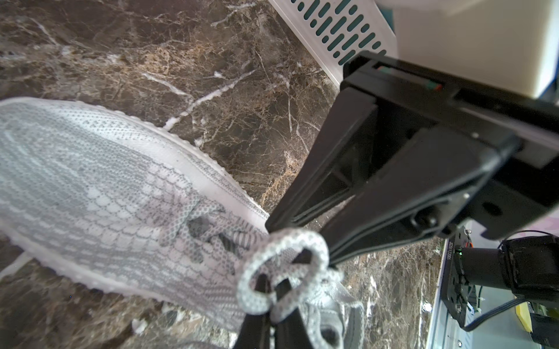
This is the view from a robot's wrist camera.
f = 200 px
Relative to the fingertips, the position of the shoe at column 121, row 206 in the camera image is higher.
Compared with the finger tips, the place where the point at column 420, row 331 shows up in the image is lower.
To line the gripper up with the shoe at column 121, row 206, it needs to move 8 cm left.
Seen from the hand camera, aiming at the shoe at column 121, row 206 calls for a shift up.
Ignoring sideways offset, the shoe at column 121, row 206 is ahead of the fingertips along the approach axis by 3 cm.
